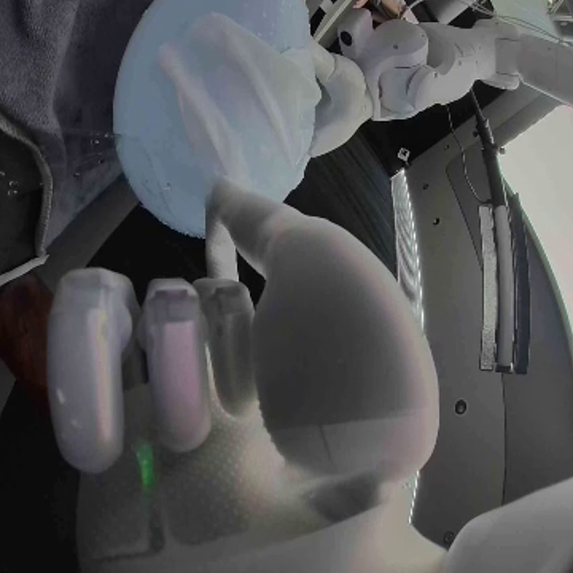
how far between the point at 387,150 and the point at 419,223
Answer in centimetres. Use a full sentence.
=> A straight line from the point at 387,150 to the point at 419,223 would be 96.7cm long.
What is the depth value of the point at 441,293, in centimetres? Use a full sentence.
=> From the viewpoint of this photo, the point at 441,293 is 145.2cm away.
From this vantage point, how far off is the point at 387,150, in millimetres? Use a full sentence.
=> From the lens, the point at 387,150 is about 2341mm away.
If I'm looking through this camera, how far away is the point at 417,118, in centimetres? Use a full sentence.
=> In camera coordinates, the point at 417,118 has a depth of 192.5cm.
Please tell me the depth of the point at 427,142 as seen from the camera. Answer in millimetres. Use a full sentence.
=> The point at 427,142 lies at roughly 2068mm from the camera.
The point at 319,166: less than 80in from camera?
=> Yes.
